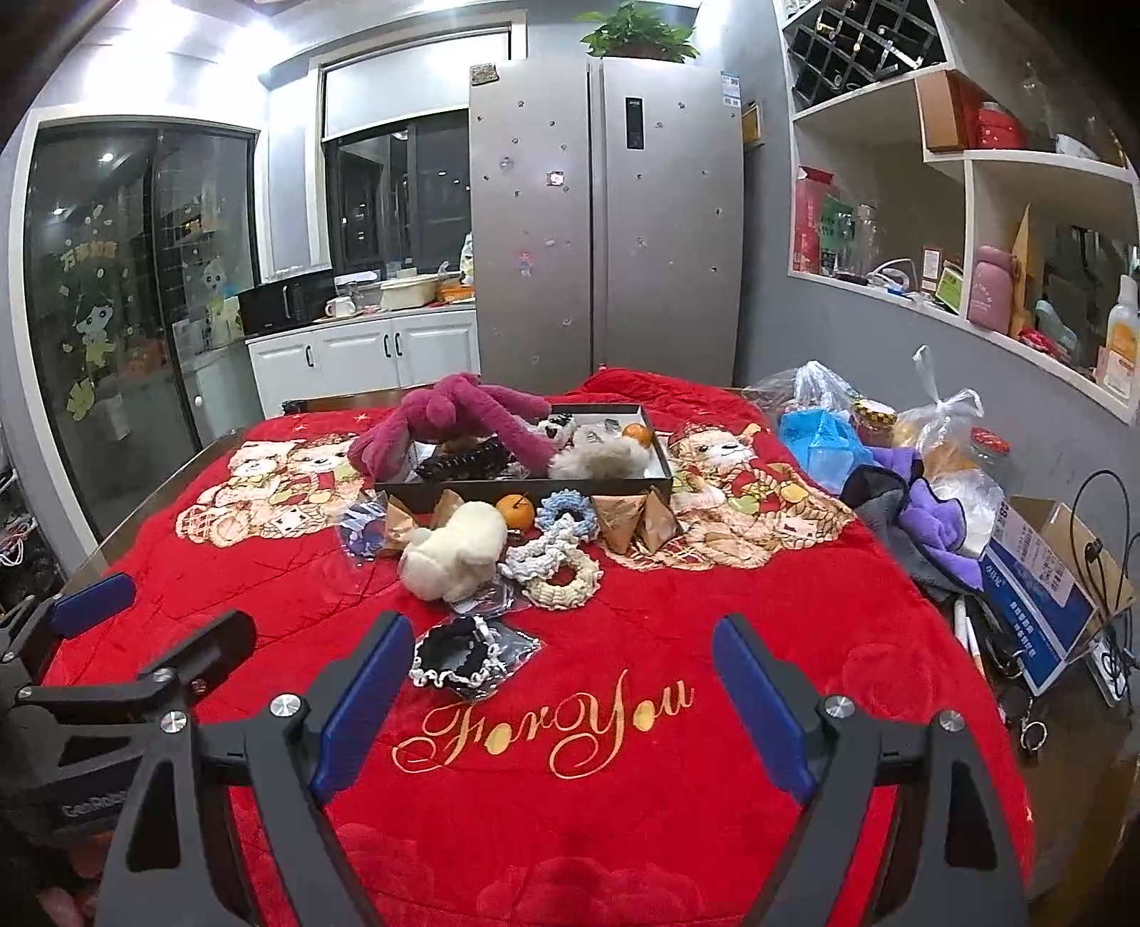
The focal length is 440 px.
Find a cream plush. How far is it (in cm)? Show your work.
Pixel: (453, 550)
Endpoints: (403, 584), (506, 528)
Size in the image = √((506 - 403)² + (584 - 528)²) = 117 px
Actual size ≈ 9.3 cm
Distance from the camera = focal length × actual size / size in the image = 440 × 9.3 / 117 = 35.0 cm
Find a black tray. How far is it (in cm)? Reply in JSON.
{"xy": [499, 486], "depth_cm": 43.1}
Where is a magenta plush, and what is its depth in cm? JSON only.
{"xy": [457, 421], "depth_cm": 46.6}
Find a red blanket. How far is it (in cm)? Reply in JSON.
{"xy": [820, 628], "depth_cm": 29.6}
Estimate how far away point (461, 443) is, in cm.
50.6
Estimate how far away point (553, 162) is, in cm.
109.3
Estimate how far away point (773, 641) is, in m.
0.292
